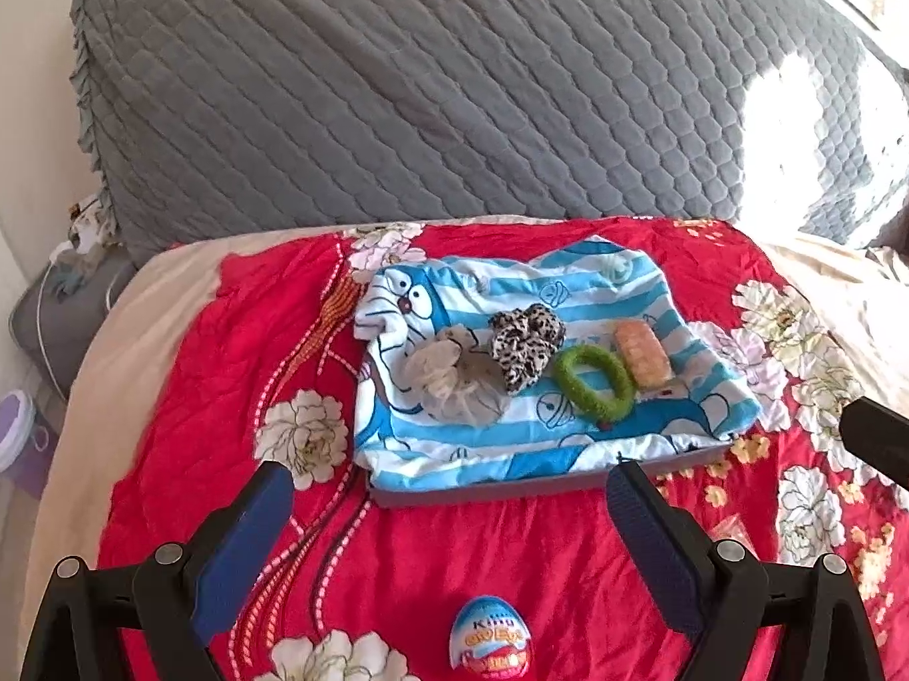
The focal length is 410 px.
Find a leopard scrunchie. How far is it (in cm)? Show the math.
Pixel: (524, 338)
Opposite edges: (513, 309), (542, 374)
Apparent size = √((542 − 513)² + (374 − 309)²) = 71 px
Physical size ≈ 6.5 cm
Distance from the camera = focal length × physical size / apparent size = 410 × 6.5 / 71 = 37.5 cm
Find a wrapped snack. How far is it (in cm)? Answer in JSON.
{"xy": [641, 352], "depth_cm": 36.1}
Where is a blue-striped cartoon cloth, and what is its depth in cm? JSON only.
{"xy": [593, 294], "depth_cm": 42.6}
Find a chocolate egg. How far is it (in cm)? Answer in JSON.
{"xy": [490, 637], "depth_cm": 20.8}
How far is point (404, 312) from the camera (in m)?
0.414
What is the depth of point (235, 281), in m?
0.479
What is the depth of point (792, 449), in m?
0.292
